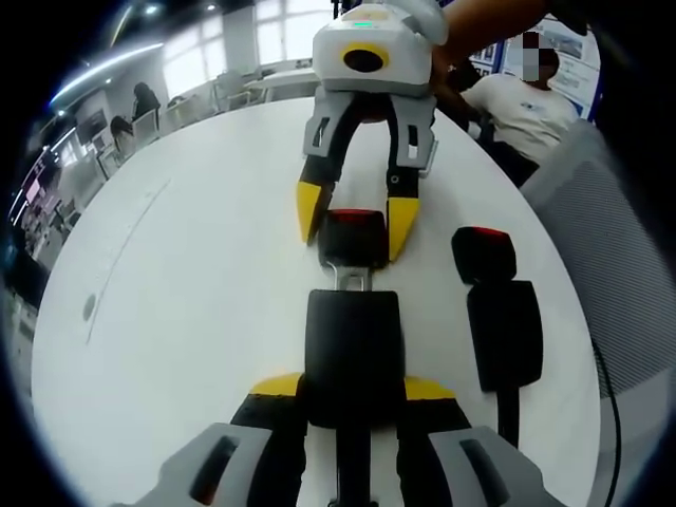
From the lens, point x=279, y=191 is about 8.9 in away.
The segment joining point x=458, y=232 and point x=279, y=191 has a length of 7.3 in.
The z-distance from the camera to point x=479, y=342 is 4.8 in.
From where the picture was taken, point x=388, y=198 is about 6.1 in away.
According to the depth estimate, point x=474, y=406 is 4.3 in from the camera.
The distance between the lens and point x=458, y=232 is 6.5 in.
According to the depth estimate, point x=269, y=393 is 3.2 in from the camera.
